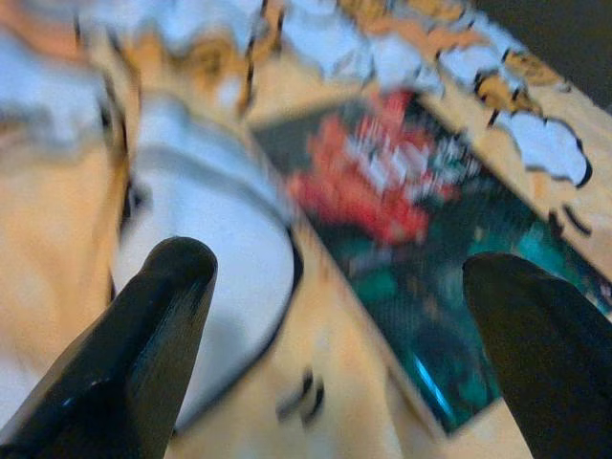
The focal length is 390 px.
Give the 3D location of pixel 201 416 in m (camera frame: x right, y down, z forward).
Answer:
(-0.042, 0.074, 0.155)

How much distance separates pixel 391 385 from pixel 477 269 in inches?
3.99

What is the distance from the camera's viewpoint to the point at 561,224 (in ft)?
0.816

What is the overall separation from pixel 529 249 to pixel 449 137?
0.093 meters

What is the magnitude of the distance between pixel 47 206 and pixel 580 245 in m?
0.296

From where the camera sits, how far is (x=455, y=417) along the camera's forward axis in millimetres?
179

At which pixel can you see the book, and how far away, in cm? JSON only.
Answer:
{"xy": [412, 229], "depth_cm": 22.5}

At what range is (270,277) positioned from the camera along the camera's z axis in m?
0.183

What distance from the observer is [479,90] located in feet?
1.407

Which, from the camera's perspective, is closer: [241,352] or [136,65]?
[241,352]

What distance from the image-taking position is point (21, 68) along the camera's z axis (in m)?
0.241

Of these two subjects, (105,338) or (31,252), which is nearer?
(105,338)

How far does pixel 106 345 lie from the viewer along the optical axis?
61mm

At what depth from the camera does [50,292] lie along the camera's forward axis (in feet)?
0.540

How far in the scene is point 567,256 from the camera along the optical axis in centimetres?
23.4

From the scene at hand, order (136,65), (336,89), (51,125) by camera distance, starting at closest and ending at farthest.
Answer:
1. (51,125)
2. (136,65)
3. (336,89)

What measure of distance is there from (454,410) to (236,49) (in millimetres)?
312

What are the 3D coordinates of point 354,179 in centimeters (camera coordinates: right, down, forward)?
(2.8, -3.1, 23.8)
